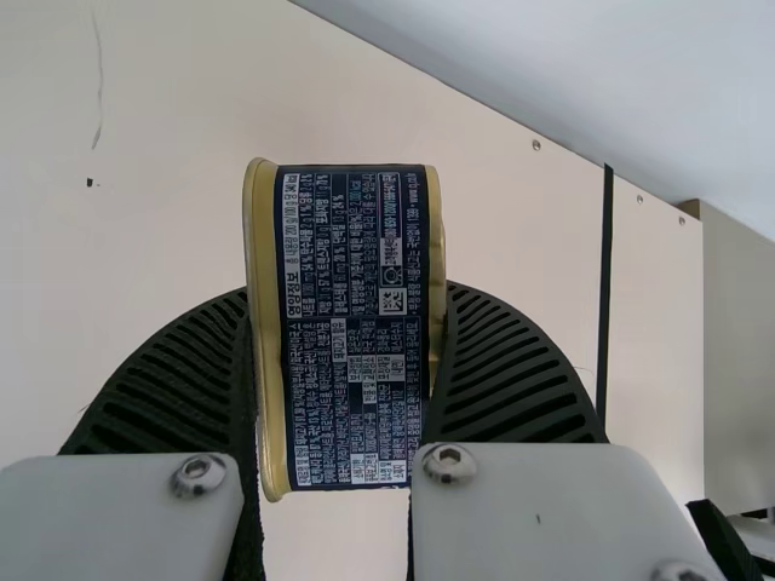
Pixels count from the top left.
Judging from the image, the can is about eighty-one millimetres long.
Side to side, the width of the can is about forty-six millimetres.
